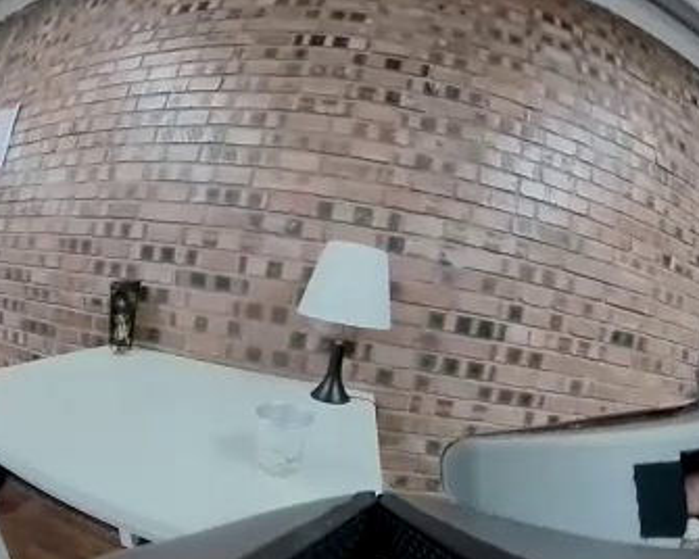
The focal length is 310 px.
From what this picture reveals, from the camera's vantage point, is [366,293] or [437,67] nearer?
[366,293]

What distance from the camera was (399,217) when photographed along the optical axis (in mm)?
865

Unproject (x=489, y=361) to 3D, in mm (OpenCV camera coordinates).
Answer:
(399, 226, 820)

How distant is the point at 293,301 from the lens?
862mm

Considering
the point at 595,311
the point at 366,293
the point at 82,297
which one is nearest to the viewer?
the point at 366,293

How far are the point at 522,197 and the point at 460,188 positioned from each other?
0.635ft

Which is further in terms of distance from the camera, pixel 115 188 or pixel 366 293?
pixel 115 188

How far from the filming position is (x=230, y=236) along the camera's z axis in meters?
0.886

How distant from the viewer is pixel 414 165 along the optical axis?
877 mm

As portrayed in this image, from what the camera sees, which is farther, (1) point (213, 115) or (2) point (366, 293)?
(1) point (213, 115)

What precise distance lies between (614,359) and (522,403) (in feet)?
1.205

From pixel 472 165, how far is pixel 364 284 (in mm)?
515

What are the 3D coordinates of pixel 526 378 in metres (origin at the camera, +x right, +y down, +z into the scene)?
(0.524, 0.278, 0.810)

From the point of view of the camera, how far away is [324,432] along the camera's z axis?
1.734 feet

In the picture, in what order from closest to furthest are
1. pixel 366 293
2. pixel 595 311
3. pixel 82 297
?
pixel 366 293
pixel 595 311
pixel 82 297

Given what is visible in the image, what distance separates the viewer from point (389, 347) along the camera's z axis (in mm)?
837

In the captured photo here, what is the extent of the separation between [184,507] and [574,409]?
1055 mm

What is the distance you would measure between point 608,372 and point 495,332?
44.4 cm

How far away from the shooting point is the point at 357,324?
63.9cm

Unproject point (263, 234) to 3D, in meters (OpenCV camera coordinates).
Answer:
(-0.237, -0.128, 0.881)

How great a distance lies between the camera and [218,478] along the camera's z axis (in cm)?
33.5

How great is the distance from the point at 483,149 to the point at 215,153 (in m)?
0.777

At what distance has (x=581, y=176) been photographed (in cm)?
85.7
